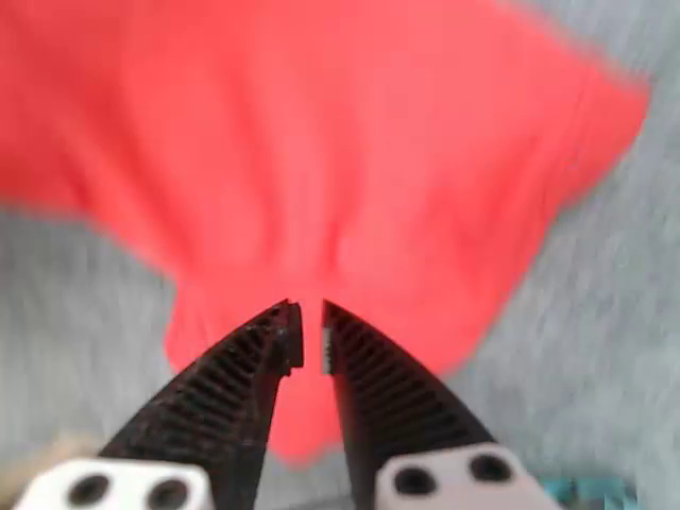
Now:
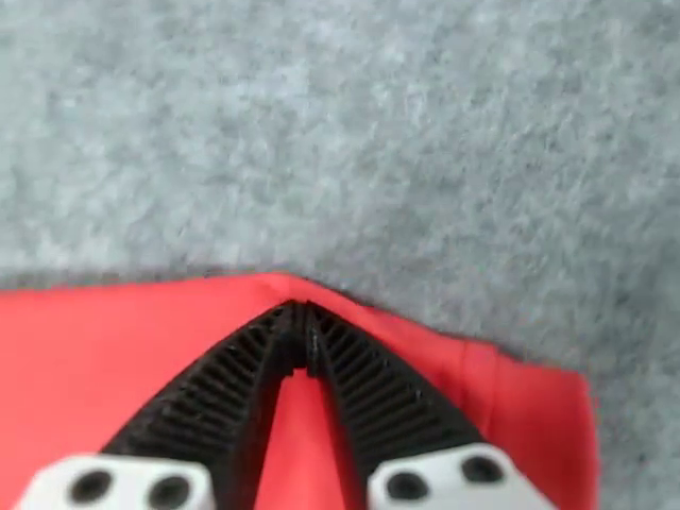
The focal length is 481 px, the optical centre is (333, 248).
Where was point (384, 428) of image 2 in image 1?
on the gripper
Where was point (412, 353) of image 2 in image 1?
[517, 35]
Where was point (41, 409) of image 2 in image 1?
out of view
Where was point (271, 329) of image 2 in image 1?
on the gripper
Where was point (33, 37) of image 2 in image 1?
out of view
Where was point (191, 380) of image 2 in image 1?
on the gripper
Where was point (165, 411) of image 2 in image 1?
on the gripper
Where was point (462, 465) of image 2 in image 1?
on the gripper
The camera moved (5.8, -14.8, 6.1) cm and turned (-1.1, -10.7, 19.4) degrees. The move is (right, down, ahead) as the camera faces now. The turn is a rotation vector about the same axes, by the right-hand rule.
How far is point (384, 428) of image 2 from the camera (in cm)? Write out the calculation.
Same point in image 1: it moves with the camera, so can't triangulate
Estimated depth ≈ 8.9 cm
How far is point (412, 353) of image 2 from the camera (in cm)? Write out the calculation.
Same point in image 1: (517, 35)
Lens distortion: small
Without the rotation = (517, 35) rotated by (1.1, 10.7, -19.4) degrees = (536, -63)
Parallax in y = -63 − 353 = -416 px
Pixels from centre = -63 − 248 = -311 px
Depth = (focal length × move down − pixels from centre × move ahead) ÷ parallax = (481 × (-14.8) − (-311) × 6.1) ÷ (-416) = (-7118.8 − (-1897.1)) ÷ (-416) = -5221.7 ÷ (-416) = 12.6 cm
